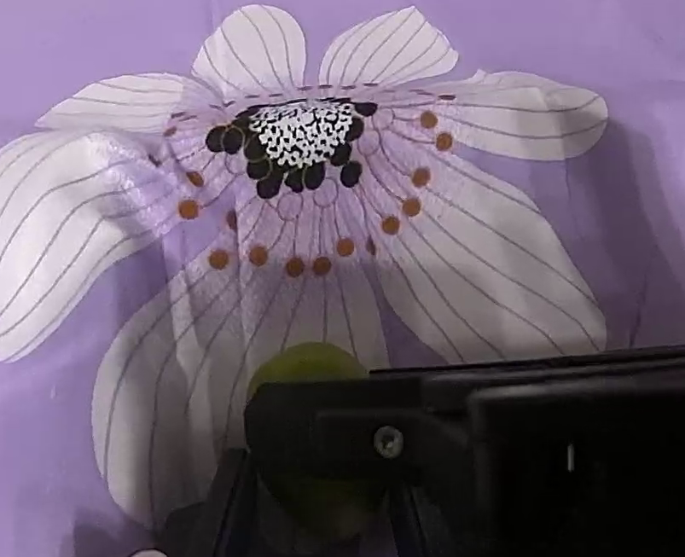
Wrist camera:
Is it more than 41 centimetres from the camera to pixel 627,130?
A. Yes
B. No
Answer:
B
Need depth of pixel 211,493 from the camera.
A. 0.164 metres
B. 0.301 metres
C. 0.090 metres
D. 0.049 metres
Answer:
C
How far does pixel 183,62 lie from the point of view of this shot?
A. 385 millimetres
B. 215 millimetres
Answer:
B
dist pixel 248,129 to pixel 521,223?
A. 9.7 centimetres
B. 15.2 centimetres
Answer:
A
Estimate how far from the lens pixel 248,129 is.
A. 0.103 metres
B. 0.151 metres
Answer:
B
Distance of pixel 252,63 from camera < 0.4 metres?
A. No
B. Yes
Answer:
B
